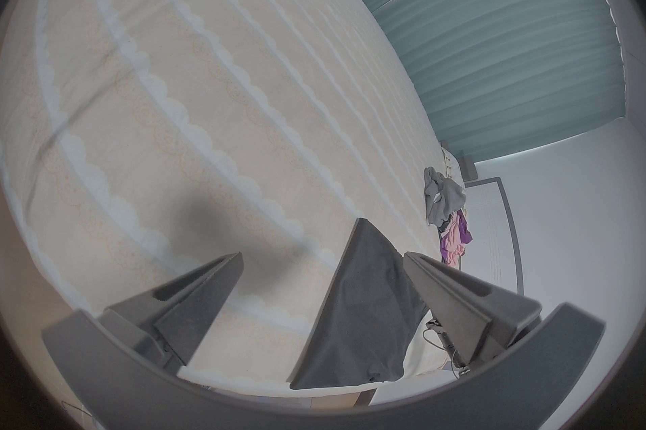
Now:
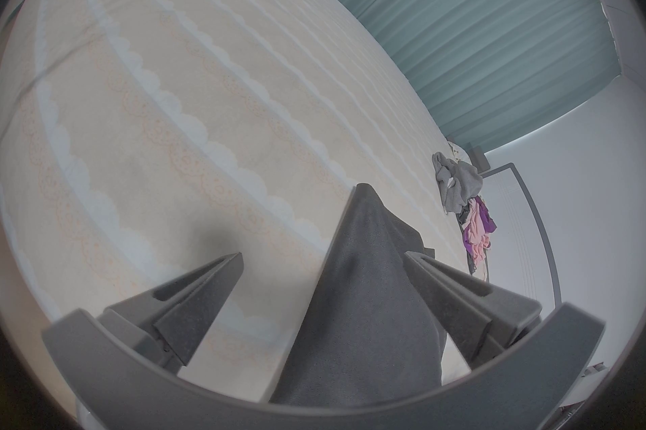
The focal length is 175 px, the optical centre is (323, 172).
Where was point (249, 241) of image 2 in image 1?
[292, 267]
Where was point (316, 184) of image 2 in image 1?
[333, 219]
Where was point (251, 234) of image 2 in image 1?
[293, 263]
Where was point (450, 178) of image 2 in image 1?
[437, 194]
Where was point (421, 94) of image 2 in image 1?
[424, 98]
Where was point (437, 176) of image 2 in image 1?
[425, 191]
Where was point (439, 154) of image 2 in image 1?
[431, 168]
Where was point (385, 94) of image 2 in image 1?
[391, 112]
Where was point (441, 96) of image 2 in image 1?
[443, 103]
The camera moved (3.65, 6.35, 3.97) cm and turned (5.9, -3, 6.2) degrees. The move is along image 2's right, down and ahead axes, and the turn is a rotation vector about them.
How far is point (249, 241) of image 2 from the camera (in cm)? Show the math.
Same point in image 1: (292, 267)
Lens distortion: too large to triangulate
Estimated depth ≈ 10.3 cm
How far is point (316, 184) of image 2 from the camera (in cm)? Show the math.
Same point in image 1: (333, 219)
Lens distortion: small
Without the rotation = (333, 219) rotated by (-5.9, 3, -6.2) degrees = (349, 237)
Shift in y = 237 − 184 = 53 px
Pixels from centre = 237 − 172 = 65 px
Depth = (focal length × move down − pixels from centre × move ahead) ÷ shift = (175 × 6.35 − 65 × 3.97) ÷ 53 = (1111.25 − 258.05) ÷ 53 = 853.2 ÷ 53 = 16.1 cm
